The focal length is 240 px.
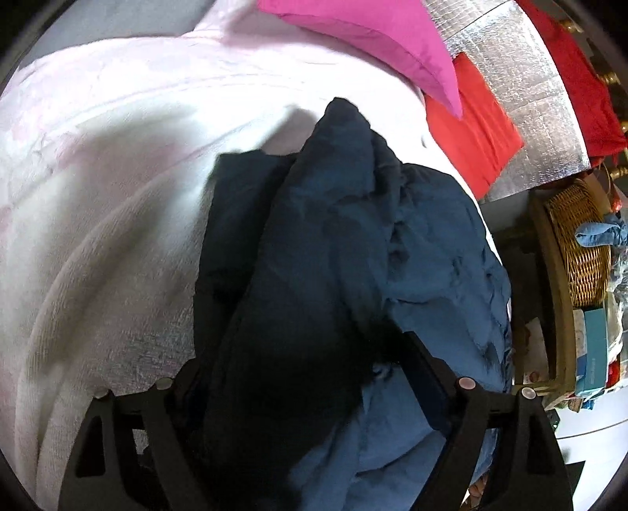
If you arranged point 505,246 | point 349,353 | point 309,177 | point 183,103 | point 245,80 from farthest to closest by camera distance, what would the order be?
point 505,246 → point 245,80 → point 183,103 → point 309,177 → point 349,353

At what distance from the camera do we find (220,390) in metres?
0.07

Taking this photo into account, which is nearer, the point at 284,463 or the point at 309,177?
the point at 284,463

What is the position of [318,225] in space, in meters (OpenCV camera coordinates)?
(0.002, -0.019, 0.103)

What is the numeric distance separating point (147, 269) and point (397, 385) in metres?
0.14

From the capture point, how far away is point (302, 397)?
0.08 meters

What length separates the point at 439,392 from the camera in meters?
0.07

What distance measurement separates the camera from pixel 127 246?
0.10m

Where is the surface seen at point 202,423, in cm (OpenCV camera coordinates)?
(-4.1, 5.7, 6.9)

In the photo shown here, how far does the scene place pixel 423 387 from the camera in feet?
0.26

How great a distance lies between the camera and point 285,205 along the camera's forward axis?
10.4 centimetres

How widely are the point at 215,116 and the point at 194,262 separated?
0.384ft

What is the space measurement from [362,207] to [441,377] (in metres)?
0.09

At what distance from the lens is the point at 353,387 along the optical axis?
85 millimetres

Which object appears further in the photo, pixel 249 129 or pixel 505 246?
pixel 505 246

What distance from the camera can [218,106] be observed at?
15.0 cm

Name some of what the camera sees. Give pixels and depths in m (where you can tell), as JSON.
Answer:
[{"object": "wicker basket", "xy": [586, 272]}, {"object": "dark navy garment", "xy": [353, 252], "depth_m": 0.105}, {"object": "pale pink bedspread", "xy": [98, 197]}, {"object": "magenta pillow", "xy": [365, 43]}]

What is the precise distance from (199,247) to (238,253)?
0.03 metres
